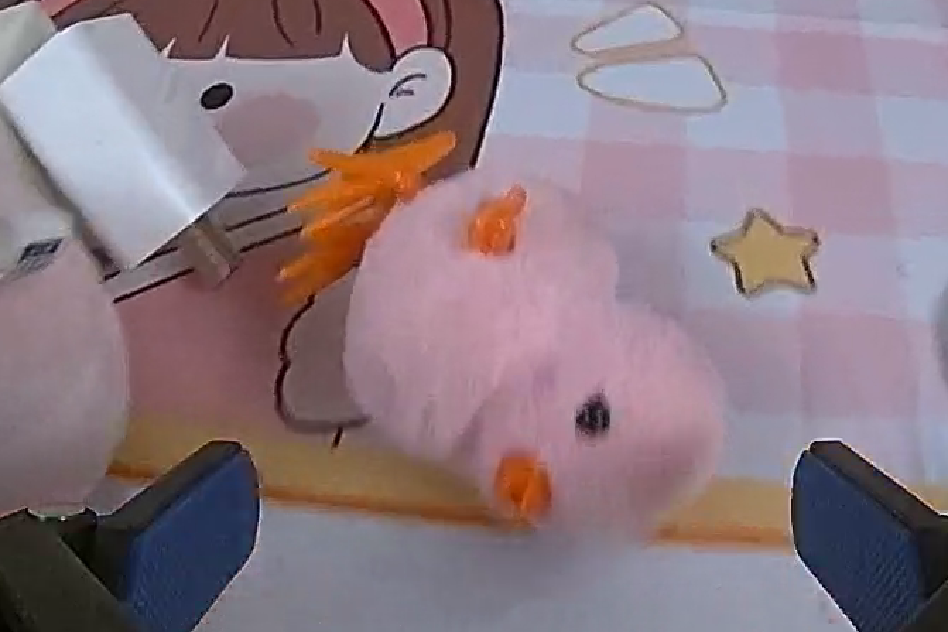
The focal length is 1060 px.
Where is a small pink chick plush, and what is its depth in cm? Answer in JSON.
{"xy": [544, 357], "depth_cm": 17.3}
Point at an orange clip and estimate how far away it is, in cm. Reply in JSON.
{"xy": [368, 208], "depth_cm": 20.8}
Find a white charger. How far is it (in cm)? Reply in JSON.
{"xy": [120, 144], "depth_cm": 20.9}
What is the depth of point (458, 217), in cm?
18.4
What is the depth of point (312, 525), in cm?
19.9
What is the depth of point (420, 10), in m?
0.313
